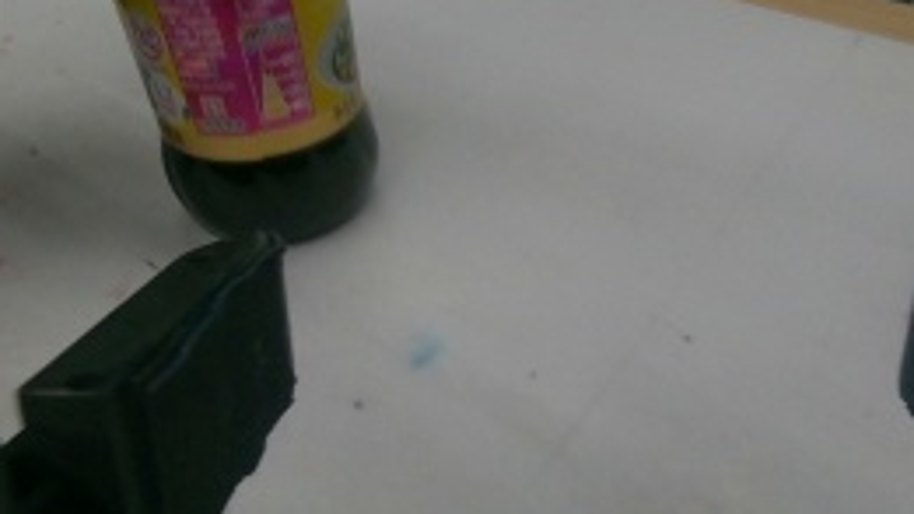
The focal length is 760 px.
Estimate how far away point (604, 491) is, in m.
0.176
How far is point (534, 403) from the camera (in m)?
0.195
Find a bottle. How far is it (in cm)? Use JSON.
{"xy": [239, 19], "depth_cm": 18.9}
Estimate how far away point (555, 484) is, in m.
0.177
